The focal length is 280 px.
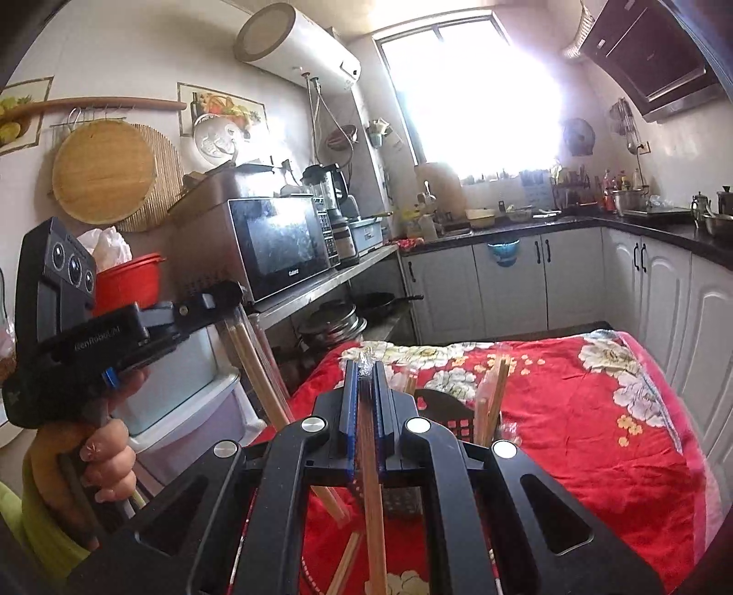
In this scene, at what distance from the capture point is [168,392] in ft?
1.368

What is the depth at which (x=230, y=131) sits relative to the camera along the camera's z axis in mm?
879

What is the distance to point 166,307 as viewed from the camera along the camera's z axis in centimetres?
12.2

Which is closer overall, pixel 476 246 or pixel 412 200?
pixel 476 246

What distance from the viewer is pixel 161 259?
472mm

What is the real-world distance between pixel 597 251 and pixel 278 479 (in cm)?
176.9

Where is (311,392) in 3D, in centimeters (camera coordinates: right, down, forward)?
(-12.1, 20.9, 61.3)

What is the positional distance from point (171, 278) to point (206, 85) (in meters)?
0.922

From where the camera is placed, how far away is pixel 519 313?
1474 mm

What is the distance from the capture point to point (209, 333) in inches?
21.56

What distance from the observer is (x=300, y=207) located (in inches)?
33.01

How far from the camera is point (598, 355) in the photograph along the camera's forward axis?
16.00 inches

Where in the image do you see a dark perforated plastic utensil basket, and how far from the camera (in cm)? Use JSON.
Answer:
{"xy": [440, 412], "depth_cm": 28.3}

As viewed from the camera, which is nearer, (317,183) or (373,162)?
(317,183)

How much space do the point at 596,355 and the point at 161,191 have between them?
123.3 cm

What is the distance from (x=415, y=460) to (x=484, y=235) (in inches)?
60.66

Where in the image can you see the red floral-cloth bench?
[596, 412]

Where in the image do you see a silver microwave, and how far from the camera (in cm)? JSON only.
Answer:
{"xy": [280, 243], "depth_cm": 73.5}

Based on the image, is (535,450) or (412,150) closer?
(535,450)

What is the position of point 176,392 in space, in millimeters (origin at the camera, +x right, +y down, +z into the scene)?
(-364, 178, 437)
